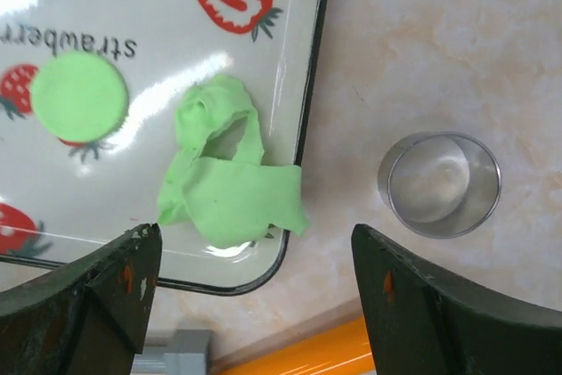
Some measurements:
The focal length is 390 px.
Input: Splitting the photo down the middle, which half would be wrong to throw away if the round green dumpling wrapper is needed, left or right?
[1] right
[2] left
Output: [2]
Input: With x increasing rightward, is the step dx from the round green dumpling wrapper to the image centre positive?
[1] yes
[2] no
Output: [1]
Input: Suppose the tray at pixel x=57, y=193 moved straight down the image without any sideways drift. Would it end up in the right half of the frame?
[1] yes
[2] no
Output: [2]
